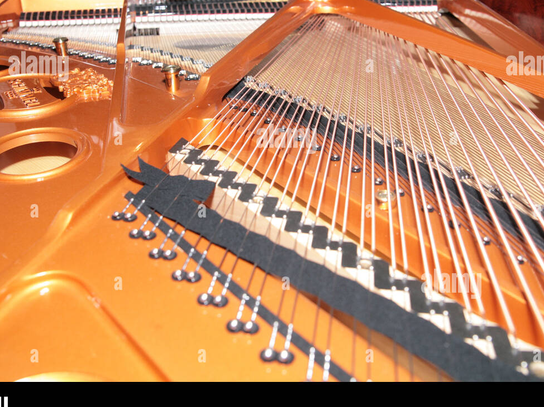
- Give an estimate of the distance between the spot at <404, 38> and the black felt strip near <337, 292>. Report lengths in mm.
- 595 mm
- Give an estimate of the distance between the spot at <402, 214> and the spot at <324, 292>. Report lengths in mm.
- 148 mm
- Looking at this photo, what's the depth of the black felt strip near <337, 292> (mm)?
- 555 mm
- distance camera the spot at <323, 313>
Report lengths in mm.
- 553 mm
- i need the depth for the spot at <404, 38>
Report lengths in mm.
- 1049 mm
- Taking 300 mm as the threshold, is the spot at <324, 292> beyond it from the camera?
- yep
